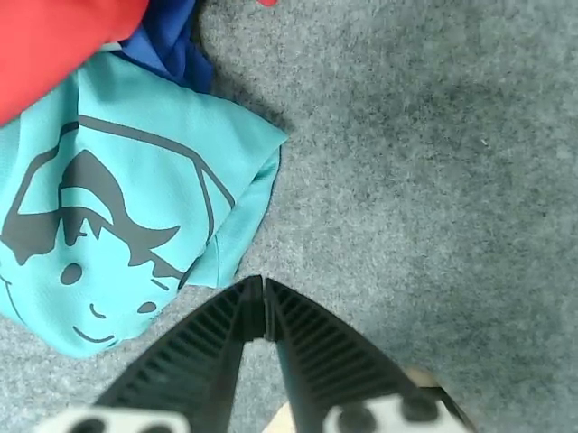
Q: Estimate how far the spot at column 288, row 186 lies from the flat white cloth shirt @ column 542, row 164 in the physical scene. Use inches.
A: not in view
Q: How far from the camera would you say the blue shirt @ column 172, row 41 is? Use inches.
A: 7.5
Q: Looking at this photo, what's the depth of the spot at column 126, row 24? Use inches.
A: 6.2
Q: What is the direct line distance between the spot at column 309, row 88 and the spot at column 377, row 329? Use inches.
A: 5.5
